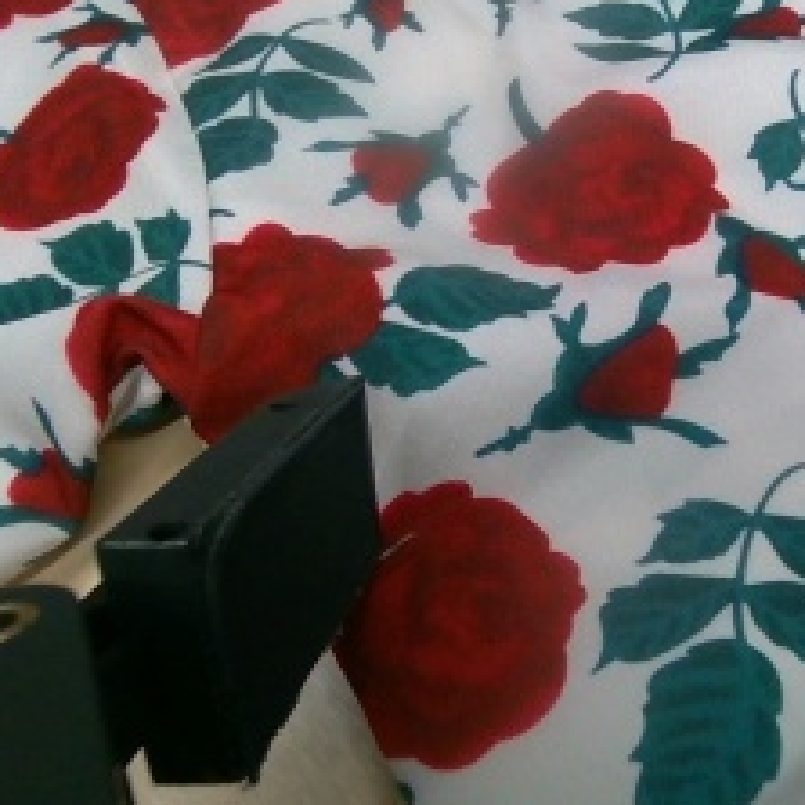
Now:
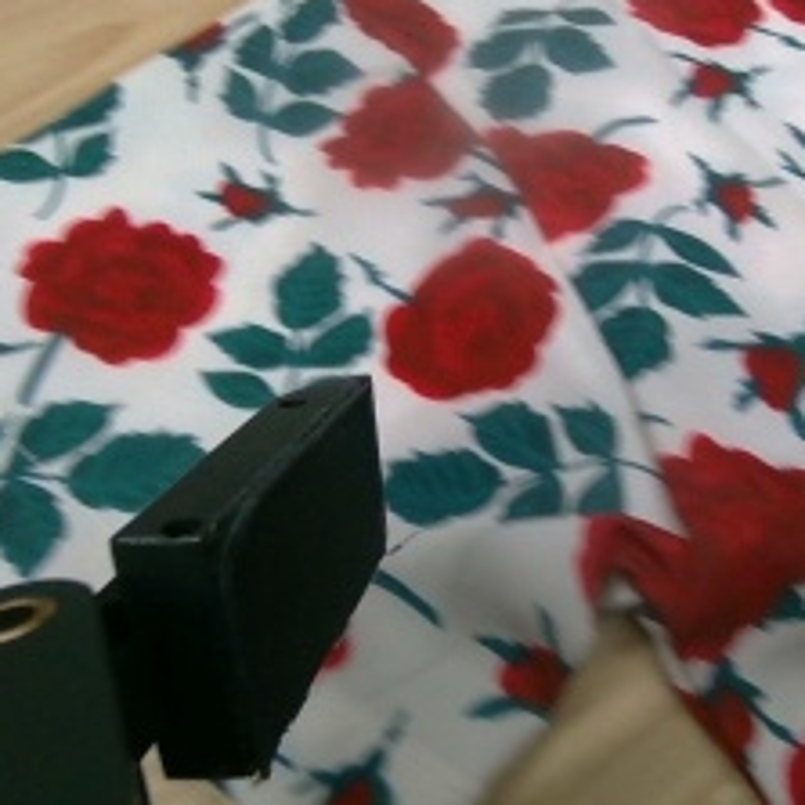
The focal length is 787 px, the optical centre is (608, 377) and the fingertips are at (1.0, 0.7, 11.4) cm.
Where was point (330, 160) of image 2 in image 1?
out of view
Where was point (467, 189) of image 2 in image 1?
[83, 20]
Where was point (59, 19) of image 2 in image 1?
out of view
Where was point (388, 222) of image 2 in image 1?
out of view
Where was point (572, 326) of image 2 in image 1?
[168, 141]
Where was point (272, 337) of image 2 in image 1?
out of view
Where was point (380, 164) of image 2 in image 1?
out of view
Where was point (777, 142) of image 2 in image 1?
out of view
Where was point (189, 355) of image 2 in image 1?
out of view
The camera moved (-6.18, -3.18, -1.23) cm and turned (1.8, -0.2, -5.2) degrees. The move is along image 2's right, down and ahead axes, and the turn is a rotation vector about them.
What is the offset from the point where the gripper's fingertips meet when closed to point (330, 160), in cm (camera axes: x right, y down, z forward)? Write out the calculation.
Same point in image 1: out of view, so can't triangulate
Depth by eye ~ 16.6 cm
Right of the camera = (x - centre x) * depth / focal length = (330 - 608) * 16.6 / 787 = -5.9 cm
Down from the camera = (y - centre y) * depth / focal length = (160 - 377) * 16.6 / 787 = -4.6 cm
Offset = (right, down, depth) - fingertips = (-5.9, -4.6, 16.6) - (1.0, 0.7, 11.4) = (-6.9, -5.3, 5.2) cm
Would the fingertips close on that exact spot? no
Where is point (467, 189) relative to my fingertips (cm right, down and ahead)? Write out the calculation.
Same point in image 1: (83, 20)
Lens distortion: small
With the camera's turn undone = (83, 20) rotated by (-1.8, 0.2, 5.2) degrees = (127, 5)
Shift in x = 127 - 467 = -340 px
Pixels from centre = 127 - 608 = -481 px
Depth = (focal length * move right - pixels from centre * move ahead) / shift = (787 * (-6.18) - (-481) * (-1.23)) / (-340) = (-4863.66 - 591.63) / (-340) = -5455.29 / (-340) = 16.0 cm
Right of the camera = (x - centre x) * depth / focal length = (467 - 608) * 16.0 / 787 = -2.9 cm
Down from the camera = (y - centre y) * depth / focal length = (189 - 377) * 16.0 / 787 = -3.8 cm
Offset = (right, down, depth) - fingertips = (-2.9, -3.8, 16.0) - (1.0, 0.7, 11.4) = (-3.9, -4.5, 4.6) cm
Would the fingertips close on that exact spot? no
